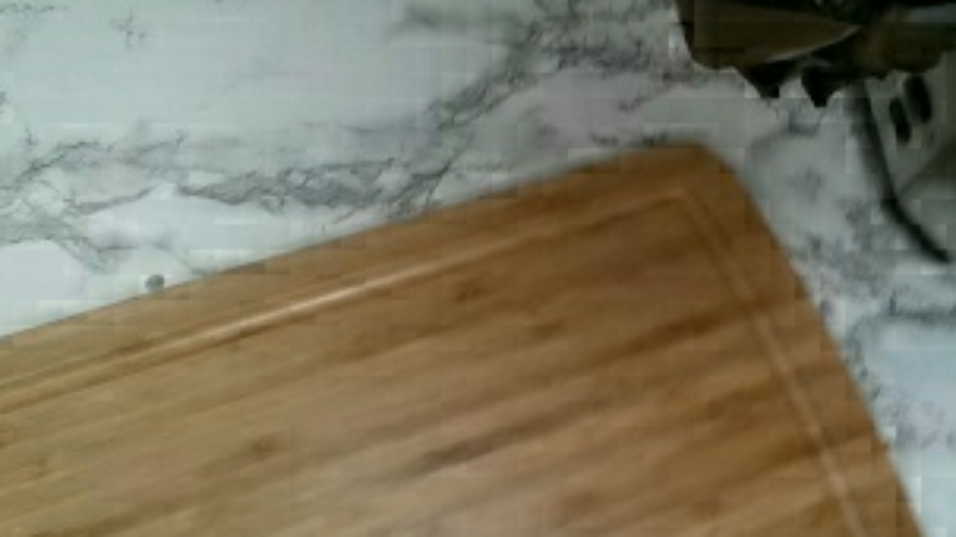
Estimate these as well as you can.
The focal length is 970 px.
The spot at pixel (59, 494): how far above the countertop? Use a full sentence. Relative to the countertop, the height of the spot at pixel (59, 494) is 2 centimeters.
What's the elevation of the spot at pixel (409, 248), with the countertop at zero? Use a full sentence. The spot at pixel (409, 248) is 2 centimeters above the countertop.
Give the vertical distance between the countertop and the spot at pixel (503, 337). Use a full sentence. Relative to the countertop, the height of the spot at pixel (503, 337) is 2 centimeters.
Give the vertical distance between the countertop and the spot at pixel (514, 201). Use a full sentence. The spot at pixel (514, 201) is 2 centimeters above the countertop.
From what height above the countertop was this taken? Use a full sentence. The lens's height over the countertop is 35 centimeters.
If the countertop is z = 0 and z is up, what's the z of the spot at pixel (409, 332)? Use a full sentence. Relative to the countertop, the height of the spot at pixel (409, 332) is 2 centimeters.
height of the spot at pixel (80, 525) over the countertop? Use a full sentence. The spot at pixel (80, 525) is 2 centimeters above the countertop.
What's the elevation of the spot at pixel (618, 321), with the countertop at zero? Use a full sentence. Measured up from the countertop, the spot at pixel (618, 321) is at 2 centimeters.
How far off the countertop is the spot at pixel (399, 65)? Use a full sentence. Relative to the countertop, the height of the spot at pixel (399, 65) is 0 centimeters.
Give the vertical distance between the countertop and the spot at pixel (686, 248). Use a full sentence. Measured up from the countertop, the spot at pixel (686, 248) is at 2 centimeters.
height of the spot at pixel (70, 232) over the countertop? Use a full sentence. Relative to the countertop, the height of the spot at pixel (70, 232) is 0 centimeters.
